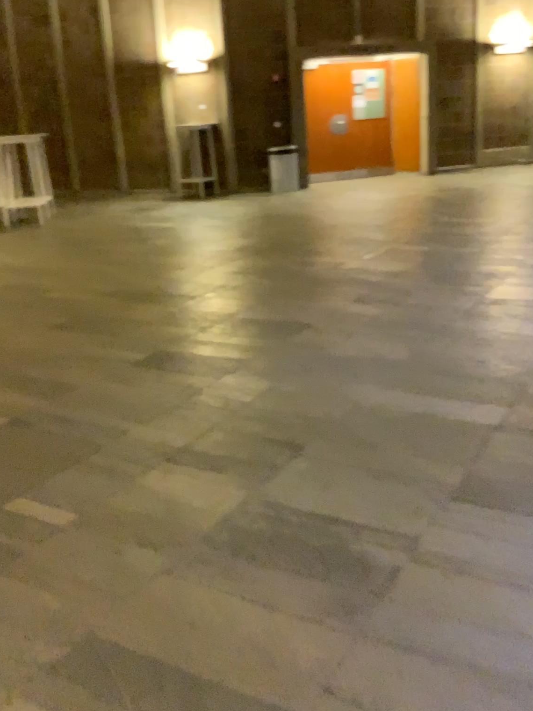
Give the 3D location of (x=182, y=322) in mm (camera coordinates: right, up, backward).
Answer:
(-523, 210, -4682)

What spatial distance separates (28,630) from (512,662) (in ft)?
3.85

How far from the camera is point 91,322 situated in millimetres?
4726

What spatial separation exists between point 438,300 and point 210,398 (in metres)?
2.02

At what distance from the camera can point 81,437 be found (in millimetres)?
3123

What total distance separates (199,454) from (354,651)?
4.03 ft

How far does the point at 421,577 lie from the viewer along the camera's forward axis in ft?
6.72

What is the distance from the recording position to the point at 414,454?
109 inches

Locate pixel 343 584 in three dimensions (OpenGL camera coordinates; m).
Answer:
(0.21, -0.61, -2.04)

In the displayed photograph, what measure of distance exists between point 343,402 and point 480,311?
1.62m

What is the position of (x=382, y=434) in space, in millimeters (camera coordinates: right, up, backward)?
(453, -306, -2975)

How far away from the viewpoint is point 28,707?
1685mm

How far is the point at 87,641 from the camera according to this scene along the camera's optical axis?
6.23 feet

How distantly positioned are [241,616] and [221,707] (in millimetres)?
297

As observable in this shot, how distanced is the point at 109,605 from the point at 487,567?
102cm

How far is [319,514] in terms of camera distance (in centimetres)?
241

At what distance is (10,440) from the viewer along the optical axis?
3.15m

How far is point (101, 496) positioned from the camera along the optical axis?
2611 mm
